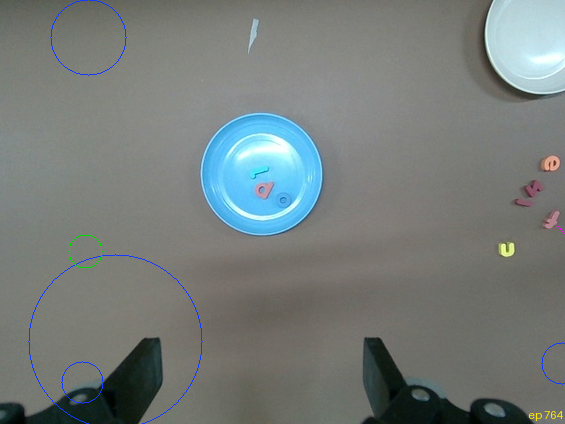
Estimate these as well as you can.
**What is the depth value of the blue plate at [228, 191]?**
~58 cm

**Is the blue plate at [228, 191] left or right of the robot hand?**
Left

